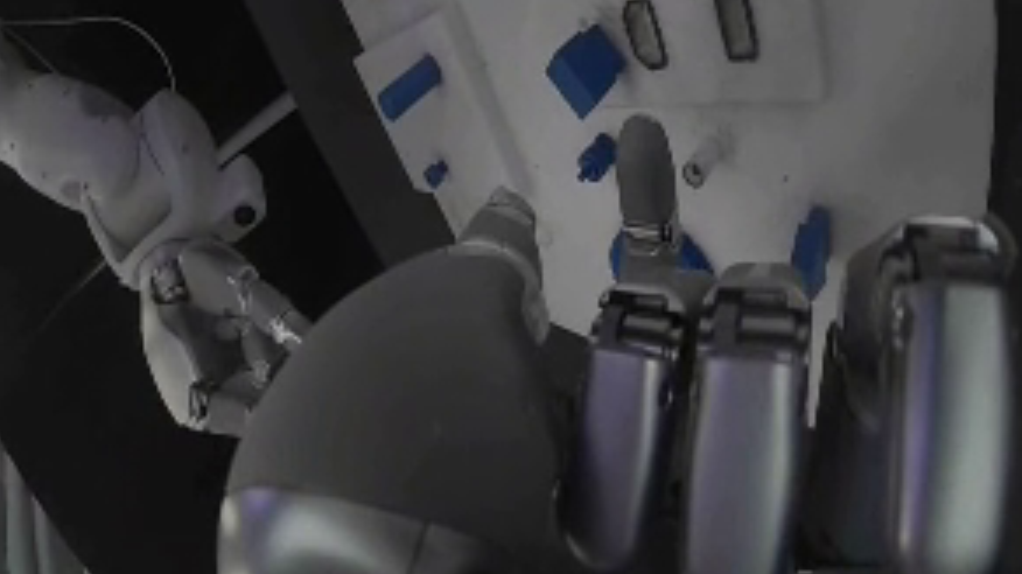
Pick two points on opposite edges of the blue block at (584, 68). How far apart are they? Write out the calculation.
Physical span: about 2.6 cm
Opposite edges: (560, 93), (610, 44)
Span in pixels = sqrt((610 - 560)^2 + (93 - 44)^2) = 70 px
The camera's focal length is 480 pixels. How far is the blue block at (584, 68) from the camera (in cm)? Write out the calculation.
Depth = focal length * physical span / span in pixels = 480 * 2.6 / 70 = 17.8 cm
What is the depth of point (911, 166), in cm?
12.6
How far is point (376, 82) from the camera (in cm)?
34.1
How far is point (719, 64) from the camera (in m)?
0.153
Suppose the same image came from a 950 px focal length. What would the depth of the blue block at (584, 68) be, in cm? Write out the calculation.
Depth = focal length * physical span / span in pixels = 950 * 2.6 / 70 = 35.3 cm
